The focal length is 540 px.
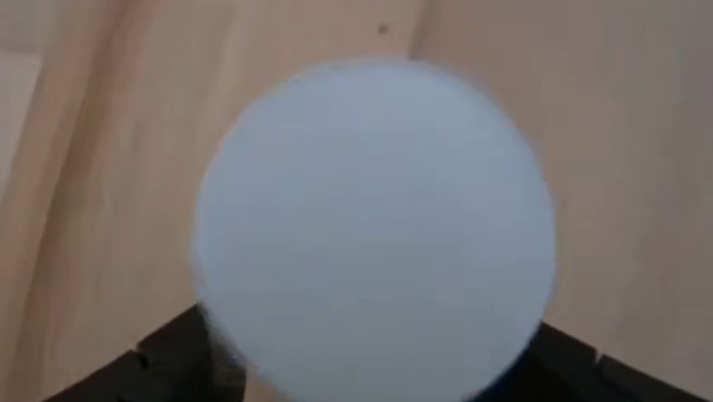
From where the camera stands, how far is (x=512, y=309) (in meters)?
0.07

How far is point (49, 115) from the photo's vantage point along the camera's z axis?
134 mm

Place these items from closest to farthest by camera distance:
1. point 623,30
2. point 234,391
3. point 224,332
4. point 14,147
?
1. point 224,332
2. point 234,391
3. point 14,147
4. point 623,30

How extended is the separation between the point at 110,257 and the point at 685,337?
0.14m

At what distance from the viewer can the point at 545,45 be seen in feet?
0.49

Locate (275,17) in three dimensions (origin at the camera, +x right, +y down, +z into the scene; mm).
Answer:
(-22, -49, 144)

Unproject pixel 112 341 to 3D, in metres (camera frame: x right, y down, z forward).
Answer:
(-0.060, 0.034, 0.126)

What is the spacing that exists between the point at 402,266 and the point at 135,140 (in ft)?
0.31

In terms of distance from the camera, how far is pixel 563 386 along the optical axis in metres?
0.07

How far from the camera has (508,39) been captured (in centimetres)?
14.9

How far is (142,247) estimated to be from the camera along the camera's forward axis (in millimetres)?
130

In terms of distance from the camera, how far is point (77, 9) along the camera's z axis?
140 mm

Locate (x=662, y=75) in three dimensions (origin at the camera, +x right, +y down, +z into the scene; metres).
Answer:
(0.080, -0.033, 0.150)

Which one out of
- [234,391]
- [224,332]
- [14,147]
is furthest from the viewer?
[14,147]

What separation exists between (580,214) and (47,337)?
13.7 centimetres

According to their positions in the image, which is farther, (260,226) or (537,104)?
(537,104)

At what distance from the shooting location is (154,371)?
0.218ft

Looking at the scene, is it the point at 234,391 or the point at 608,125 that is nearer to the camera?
the point at 234,391

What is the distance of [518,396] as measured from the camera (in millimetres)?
79

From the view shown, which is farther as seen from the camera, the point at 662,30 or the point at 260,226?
the point at 662,30

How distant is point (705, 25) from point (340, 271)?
0.458 ft

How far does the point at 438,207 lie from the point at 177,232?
0.08 m
